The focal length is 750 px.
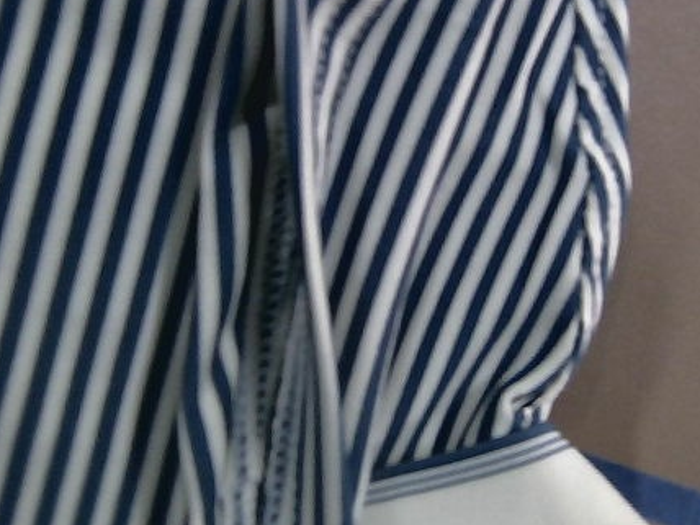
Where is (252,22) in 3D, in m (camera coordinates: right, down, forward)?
(-0.017, -0.043, 0.134)

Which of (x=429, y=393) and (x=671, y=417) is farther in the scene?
(x=671, y=417)

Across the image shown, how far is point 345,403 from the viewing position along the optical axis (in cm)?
14.5

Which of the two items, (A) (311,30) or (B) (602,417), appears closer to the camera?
(A) (311,30)

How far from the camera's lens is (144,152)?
137mm

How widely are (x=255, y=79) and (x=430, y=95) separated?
33mm

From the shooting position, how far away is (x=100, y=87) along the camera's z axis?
0.13 meters

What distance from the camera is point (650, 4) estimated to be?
154mm

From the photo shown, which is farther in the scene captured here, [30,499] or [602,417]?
[602,417]

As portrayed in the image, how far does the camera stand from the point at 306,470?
0.14 metres

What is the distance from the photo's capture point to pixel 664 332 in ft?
0.55

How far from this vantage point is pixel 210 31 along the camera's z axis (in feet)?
0.44

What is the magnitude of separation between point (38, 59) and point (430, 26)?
0.07 m

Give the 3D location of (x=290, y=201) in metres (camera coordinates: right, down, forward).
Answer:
(-0.011, -0.011, 0.139)

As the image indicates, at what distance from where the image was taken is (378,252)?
143mm

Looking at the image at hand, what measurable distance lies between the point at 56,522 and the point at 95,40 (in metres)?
0.09

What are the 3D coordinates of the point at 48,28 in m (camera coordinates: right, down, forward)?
(-0.052, -0.040, 0.131)

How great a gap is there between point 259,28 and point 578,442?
11.1 cm

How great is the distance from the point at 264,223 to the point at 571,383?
0.08m

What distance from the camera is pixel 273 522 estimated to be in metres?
0.15
